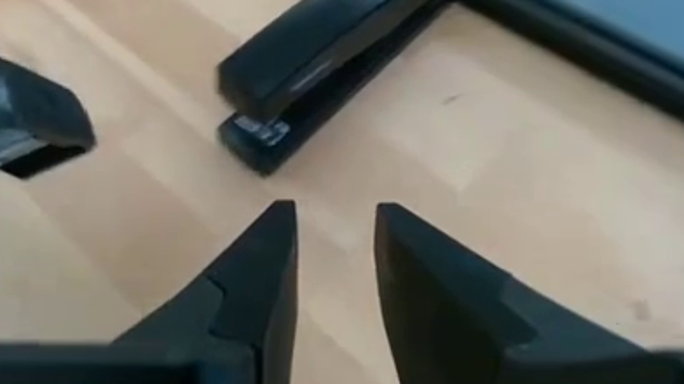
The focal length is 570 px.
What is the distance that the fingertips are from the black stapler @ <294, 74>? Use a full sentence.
The Euclidean distance from the gripper fingertips to the black stapler @ <294, 74> is 149 mm.
